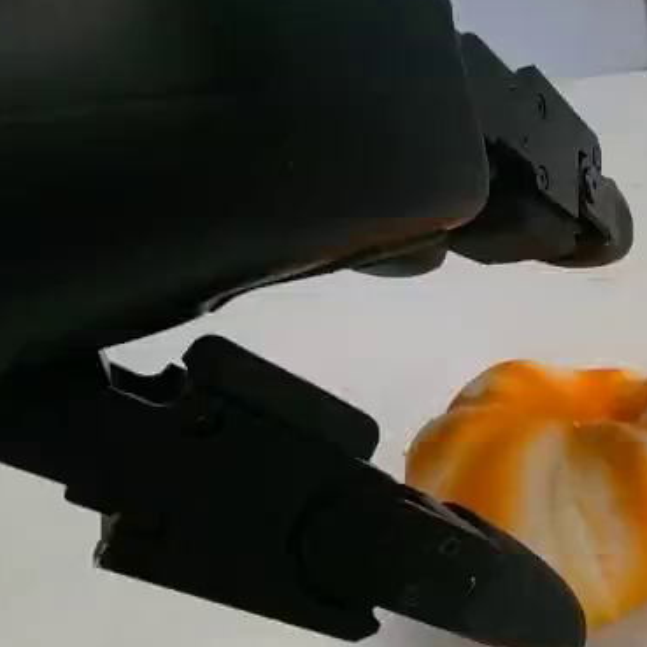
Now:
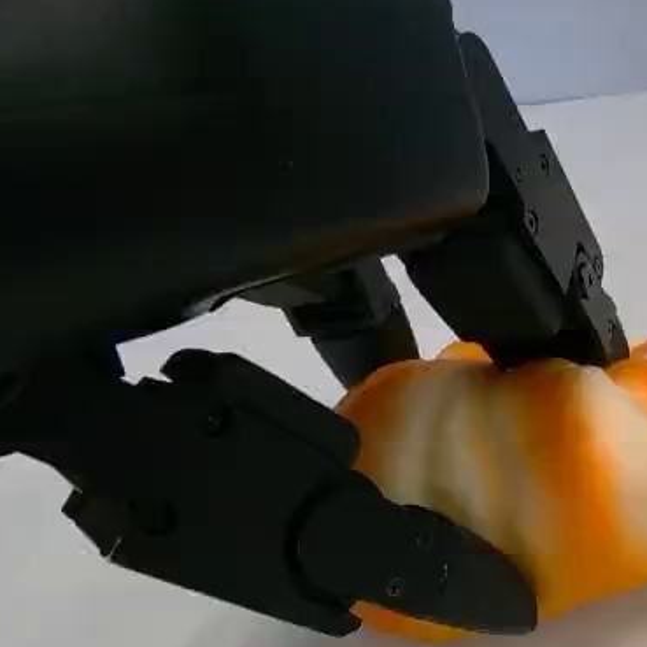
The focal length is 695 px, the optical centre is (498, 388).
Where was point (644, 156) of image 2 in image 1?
[612, 157]
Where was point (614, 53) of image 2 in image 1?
[564, 40]
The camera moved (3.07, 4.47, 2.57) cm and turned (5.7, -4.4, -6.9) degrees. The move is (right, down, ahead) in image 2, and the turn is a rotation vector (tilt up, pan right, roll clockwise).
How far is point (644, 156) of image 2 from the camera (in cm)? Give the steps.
Same point in image 1: (612, 157)
Lens distortion: small
With the camera's turn undone = (612, 157) rotated by (-5.7, 4.4, 6.9) degrees = (686, 246)
Shift in y = 246 − 156 = 90 px
Pixels from centre = 246 − 388 = -142 px
Depth = (focal length × move down − pixels from centre × move ahead) / shift = (695 × 4.47 − (-142) × 2.57) / 90 = (3106.65 − (-364.94)) / 90 = 3471.59 / 90 = 38.6 cm
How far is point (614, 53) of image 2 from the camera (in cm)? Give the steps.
Same point in image 1: (564, 40)
Lens distortion: small
With the camera's turn undone = (564, 40) rotated by (-5.7, 4.4, 6.9) degrees = (650, 132)
Shift in y = 132 − 53 = 79 px
Pixels from centre = 132 − 388 = -256 px
Depth = (focal length × move down − pixels from centre × move ahead) / shift = (695 × 4.47 − (-256) × 2.57) / 79 = (3106.65 − (-657.92)) / 79 = 3764.57 / 79 = 47.7 cm
